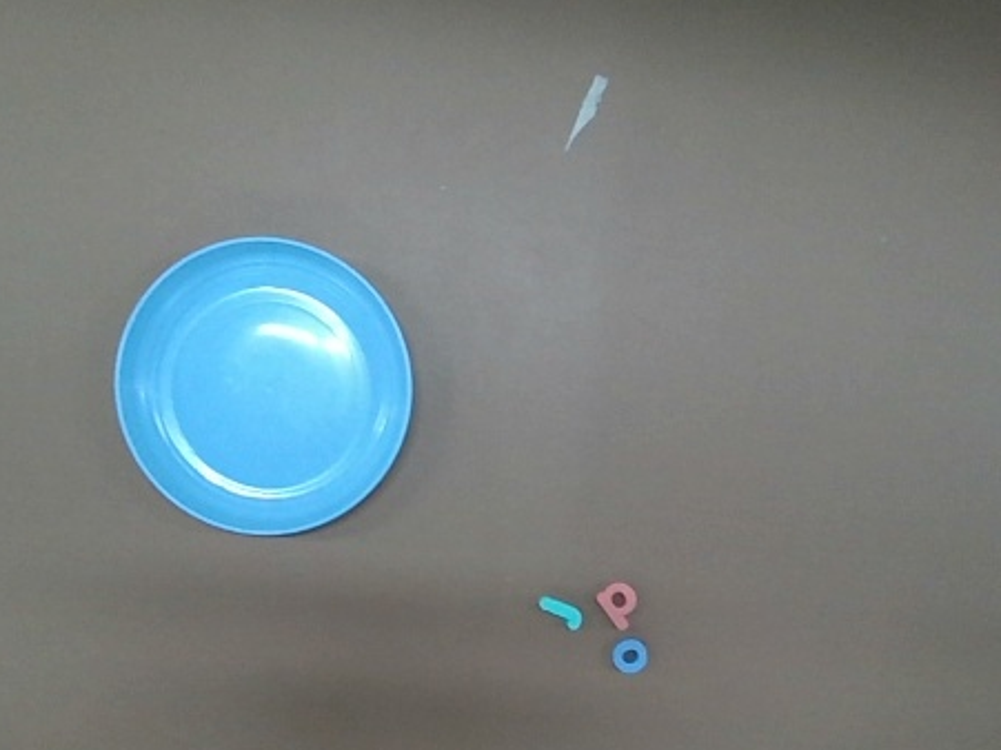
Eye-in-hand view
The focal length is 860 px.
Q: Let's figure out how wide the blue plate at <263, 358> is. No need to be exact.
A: 200 mm.
